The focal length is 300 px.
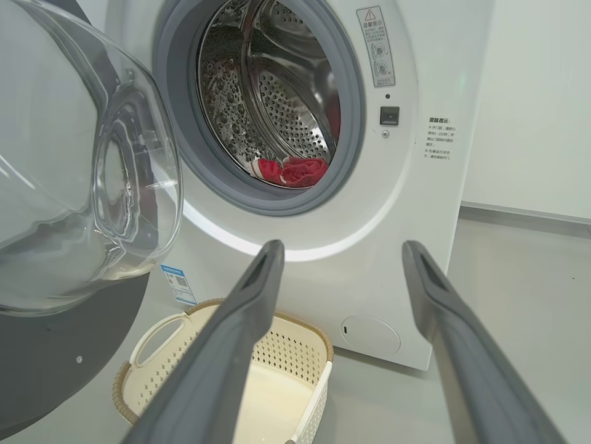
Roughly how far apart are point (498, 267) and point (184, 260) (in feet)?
2.504

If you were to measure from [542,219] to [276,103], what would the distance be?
2.969 feet

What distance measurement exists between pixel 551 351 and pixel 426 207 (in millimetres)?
474

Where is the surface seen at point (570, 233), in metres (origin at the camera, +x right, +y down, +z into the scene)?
(0.839, 0.036, 0.825)

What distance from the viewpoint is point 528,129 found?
0.721 m

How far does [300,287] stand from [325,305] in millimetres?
54

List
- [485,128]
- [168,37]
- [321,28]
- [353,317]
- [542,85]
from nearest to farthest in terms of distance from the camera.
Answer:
[321,28], [168,37], [353,317], [542,85], [485,128]

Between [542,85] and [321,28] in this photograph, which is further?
[542,85]

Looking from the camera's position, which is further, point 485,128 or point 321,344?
point 485,128

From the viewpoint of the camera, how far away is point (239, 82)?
2.389ft

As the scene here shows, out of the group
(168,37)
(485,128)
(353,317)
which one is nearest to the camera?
(168,37)

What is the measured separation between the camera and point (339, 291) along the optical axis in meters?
0.484

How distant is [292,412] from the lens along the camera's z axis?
0.495 m

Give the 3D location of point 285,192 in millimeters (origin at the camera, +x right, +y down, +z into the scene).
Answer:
(-16, -50, 516)

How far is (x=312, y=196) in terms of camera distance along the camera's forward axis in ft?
1.412

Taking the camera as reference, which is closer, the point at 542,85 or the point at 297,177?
the point at 297,177

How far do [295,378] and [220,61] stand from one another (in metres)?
0.641

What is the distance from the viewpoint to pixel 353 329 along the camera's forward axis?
20.43 inches

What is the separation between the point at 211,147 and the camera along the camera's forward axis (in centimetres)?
54.0

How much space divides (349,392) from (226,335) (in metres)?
0.533

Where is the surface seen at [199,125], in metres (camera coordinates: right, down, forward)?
(-0.158, -0.160, 0.519)

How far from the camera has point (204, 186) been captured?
52.0 cm

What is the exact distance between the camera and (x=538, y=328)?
1.898ft
